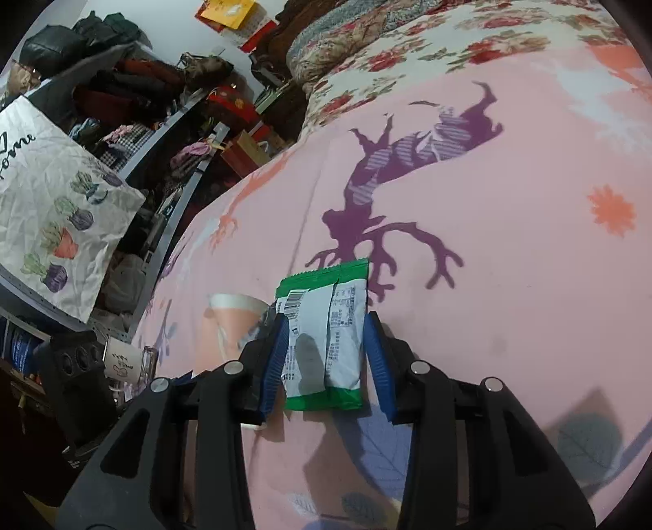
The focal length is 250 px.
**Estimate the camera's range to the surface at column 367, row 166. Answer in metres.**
About 0.206 metres

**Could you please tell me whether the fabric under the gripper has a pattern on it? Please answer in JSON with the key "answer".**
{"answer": "yes"}

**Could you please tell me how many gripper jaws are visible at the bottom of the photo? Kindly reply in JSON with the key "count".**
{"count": 2}

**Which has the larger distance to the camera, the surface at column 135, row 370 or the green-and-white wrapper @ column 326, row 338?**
The surface at column 135, row 370

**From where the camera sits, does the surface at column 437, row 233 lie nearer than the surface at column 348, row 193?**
Yes

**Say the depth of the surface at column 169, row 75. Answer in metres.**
About 1.159 metres

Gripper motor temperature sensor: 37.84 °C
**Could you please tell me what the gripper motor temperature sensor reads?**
The gripper motor temperature sensor reads 37.84 °C.

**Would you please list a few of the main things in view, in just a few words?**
Packet, patterned pink fabric, gripper, tote bag, shelves, clothes

